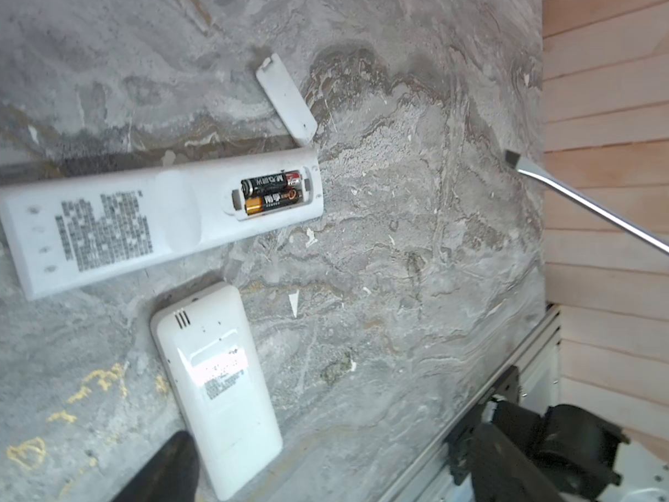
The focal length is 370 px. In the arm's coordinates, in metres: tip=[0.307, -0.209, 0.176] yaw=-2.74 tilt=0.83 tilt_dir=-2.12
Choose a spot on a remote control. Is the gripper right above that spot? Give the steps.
Remote control: at (135, 222)
Spot straight below the gripper: (141, 326)
Offset right in the picture ≈ -0.008 m
Offset up in the picture ≈ 0.056 m
Picture right, in the arm's axes = (cos(yaw), sin(yaw)) = (cos(-2.74), sin(-2.74)) = (-0.920, -0.391)
Picture up, in the arm's axes = (-sin(yaw), cos(yaw)) = (0.391, -0.920)
Move = offset right * picture right + offset up * picture up = -0.008 * (-0.920, -0.391) + 0.056 * (0.391, -0.920) = (0.029, -0.048) m
Target = tip + move = (0.307, -0.209) + (0.029, -0.048) = (0.336, -0.257) m
Distance to move = sqrt(0.029^2 + (-0.048)^2) = 0.056 m
Lined up (within 0.02 m)? 0.056 >= 0.02, so no
